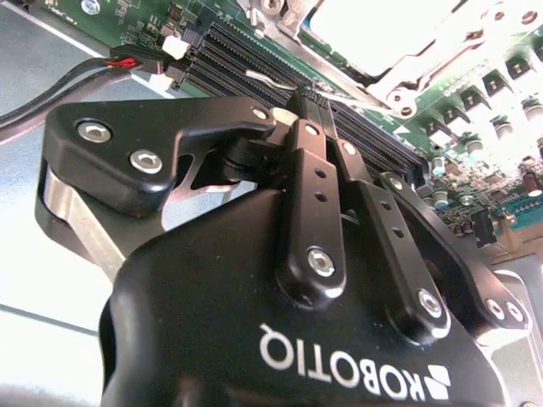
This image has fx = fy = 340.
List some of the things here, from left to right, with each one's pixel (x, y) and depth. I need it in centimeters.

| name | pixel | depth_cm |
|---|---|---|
| black cable | [77, 91] | 12.0 |
| black cable | [90, 64] | 13.1 |
| green circuit board | [471, 186] | 20.0 |

